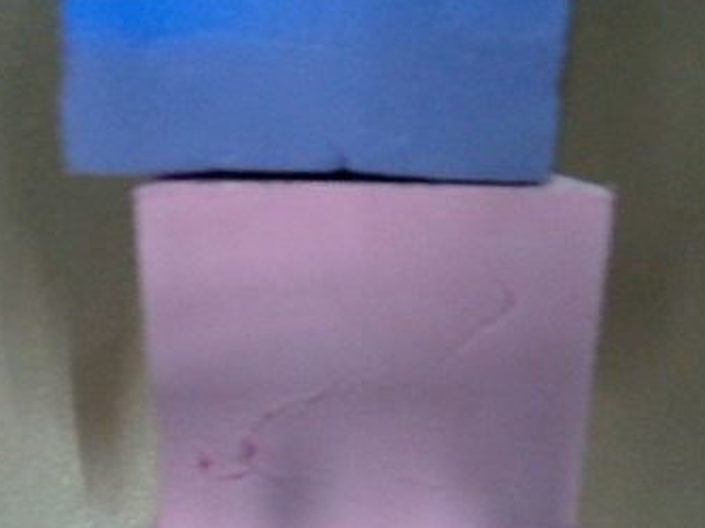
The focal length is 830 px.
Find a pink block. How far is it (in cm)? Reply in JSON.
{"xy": [370, 350], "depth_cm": 10.8}
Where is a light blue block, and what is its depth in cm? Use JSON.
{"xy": [285, 5], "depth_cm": 9.6}
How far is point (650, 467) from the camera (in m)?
0.176
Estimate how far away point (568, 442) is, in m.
0.111
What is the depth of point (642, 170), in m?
0.157
